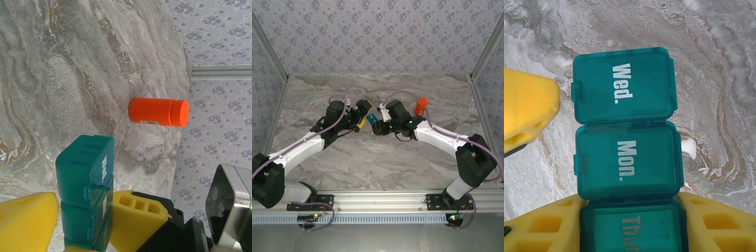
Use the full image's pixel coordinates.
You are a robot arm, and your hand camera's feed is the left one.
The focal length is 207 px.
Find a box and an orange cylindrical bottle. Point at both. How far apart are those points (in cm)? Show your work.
Box: at (85, 194), depth: about 10.4 cm
Orange cylindrical bottle: at (158, 111), depth: about 38.3 cm
Gap across the image: about 7.3 cm
Depth gap = 38.3 - 10.4 = 27.9 cm
Distance = sqrt(gap across the image^2 + depth gap^2) = sqrt(7.3^2 + 27.9^2) = 28.8 cm
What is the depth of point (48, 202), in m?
0.086
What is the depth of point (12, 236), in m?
0.065
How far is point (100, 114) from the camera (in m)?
0.339
